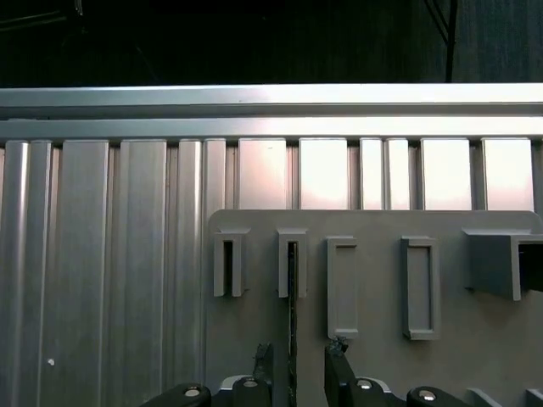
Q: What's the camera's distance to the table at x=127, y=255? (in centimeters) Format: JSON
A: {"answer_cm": 21.7}
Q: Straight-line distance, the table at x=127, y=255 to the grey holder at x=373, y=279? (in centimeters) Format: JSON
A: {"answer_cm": 15.7}
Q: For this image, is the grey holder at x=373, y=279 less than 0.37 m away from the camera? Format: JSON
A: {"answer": true}
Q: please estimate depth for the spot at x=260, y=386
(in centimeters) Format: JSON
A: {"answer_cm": 11.7}
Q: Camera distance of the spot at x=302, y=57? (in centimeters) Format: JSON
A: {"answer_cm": 105.7}
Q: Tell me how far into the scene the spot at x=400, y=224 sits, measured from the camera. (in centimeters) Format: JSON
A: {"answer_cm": 20.9}
